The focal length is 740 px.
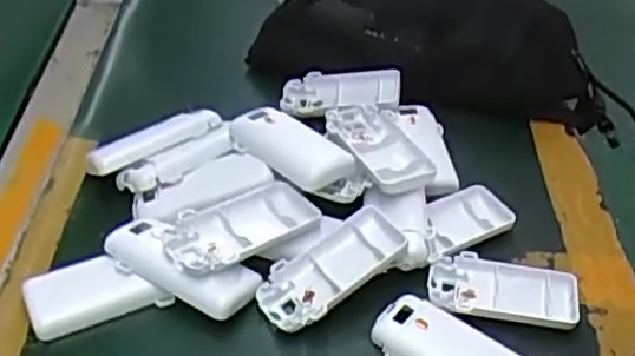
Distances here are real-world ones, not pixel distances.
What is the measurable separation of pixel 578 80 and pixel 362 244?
27.4 centimetres

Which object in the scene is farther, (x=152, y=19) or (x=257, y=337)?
(x=152, y=19)

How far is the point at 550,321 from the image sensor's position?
1.434 ft

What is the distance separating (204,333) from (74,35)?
14.07 inches

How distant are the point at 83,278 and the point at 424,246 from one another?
8.22 inches

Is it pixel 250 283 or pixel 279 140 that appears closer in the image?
pixel 250 283

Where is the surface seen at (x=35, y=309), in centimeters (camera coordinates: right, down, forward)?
(-16.2, 7.8, 46.2)

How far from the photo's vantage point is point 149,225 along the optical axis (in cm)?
49.3

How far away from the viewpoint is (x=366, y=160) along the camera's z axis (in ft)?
1.705

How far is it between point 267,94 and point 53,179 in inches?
8.56

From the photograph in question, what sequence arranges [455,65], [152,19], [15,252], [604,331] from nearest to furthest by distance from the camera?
[604,331] → [15,252] → [455,65] → [152,19]

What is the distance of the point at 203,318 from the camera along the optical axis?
1.512 ft

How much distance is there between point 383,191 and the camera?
0.499 m

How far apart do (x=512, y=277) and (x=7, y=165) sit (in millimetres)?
365

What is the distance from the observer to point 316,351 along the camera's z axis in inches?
17.54

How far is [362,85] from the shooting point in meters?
0.631

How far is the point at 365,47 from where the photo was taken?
0.638 metres

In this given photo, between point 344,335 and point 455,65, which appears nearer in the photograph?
point 344,335

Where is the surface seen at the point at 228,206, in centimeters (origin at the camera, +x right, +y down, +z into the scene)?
(-5.6, 1.9, 49.5)

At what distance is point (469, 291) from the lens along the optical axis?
0.472 meters

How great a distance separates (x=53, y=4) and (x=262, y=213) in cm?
37.1

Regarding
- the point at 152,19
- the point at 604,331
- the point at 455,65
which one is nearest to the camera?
the point at 604,331

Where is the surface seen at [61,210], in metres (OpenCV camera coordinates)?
(-0.170, 0.023, 0.538)
